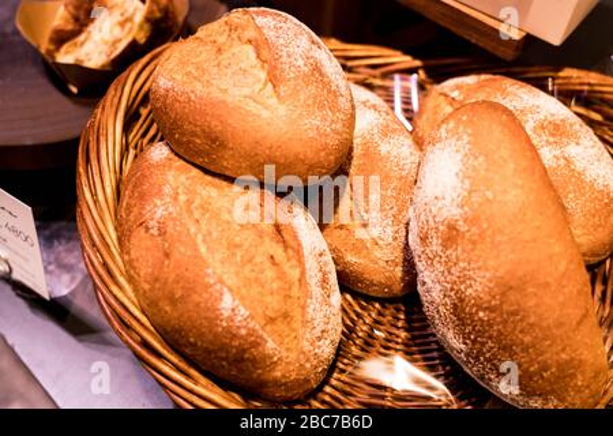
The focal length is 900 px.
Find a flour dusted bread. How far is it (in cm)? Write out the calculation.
Location: (229, 278)
Opposite edges: (128, 175), (324, 374)
Size in the image = √((324 - 128)² + (374 - 175)²) = 279 px
True size ≈ 15.3 cm
Depth = focal length · true size / size in the image = 900 · 15.3 / 279 = 49.4 cm
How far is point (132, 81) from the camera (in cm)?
57.3
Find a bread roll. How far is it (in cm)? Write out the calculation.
Location: (504, 263)
Opposite edges: (452, 113), (553, 405)
Size in the image = √((553 - 452)² + (405 - 113)²) = 309 px
True size ≈ 16.2 cm
Depth = focal length · true size / size in the image = 900 · 16.2 / 309 = 47.2 cm
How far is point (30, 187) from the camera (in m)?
0.624
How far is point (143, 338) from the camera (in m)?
0.485
